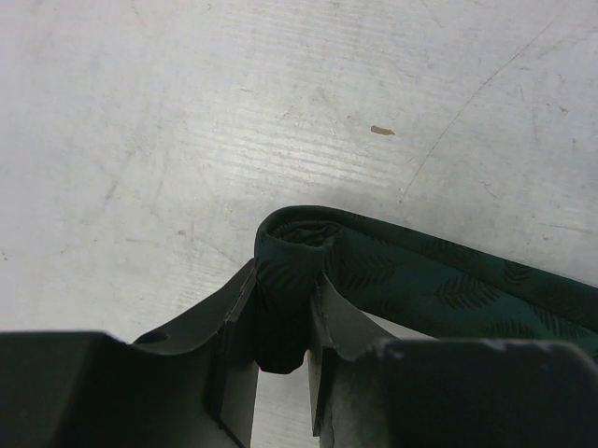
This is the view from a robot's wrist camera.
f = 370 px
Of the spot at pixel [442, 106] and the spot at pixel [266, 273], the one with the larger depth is the spot at pixel [442, 106].
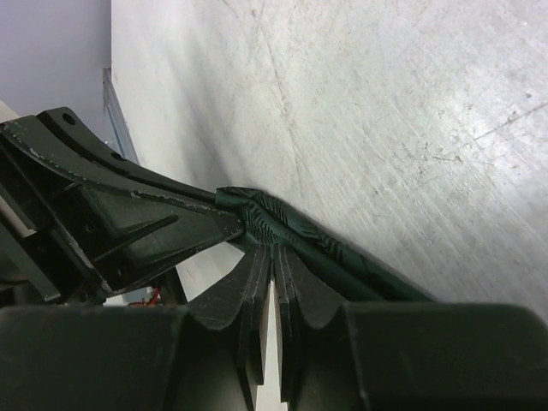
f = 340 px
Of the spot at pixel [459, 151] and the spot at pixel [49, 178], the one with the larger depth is the spot at pixel [49, 178].
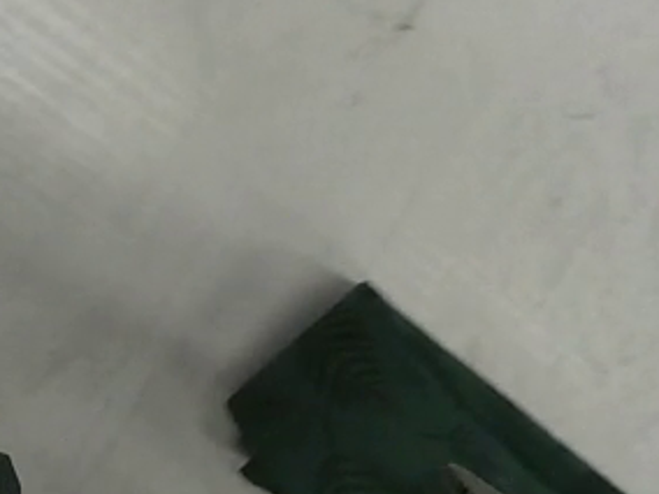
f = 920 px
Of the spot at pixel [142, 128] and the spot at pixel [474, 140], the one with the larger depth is the spot at pixel [474, 140].
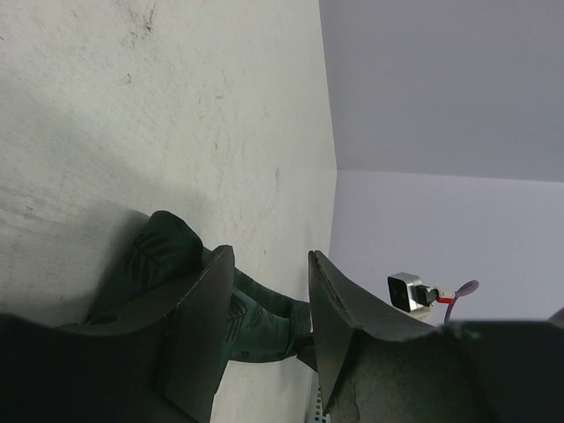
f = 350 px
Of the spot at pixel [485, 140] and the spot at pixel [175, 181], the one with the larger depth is the spot at pixel [485, 140].
